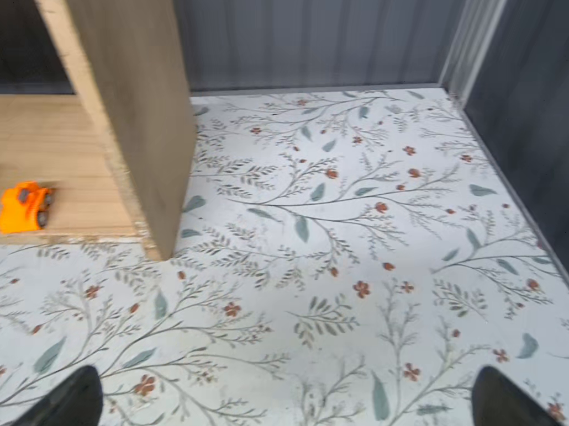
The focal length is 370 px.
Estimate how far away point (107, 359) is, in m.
0.322
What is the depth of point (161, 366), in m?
0.319
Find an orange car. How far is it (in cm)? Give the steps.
Position in the image: (26, 207)
Edge pixels: (21, 232), (29, 181)
Apparent size = √((29 − 21)² + (232 − 181)²) = 52 px
True size ≈ 4.3 cm
Distance from the camera = focal length × true size ÷ apparent size = 370 × 4.3 ÷ 52 = 30.6 cm
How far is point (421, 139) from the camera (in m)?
0.519
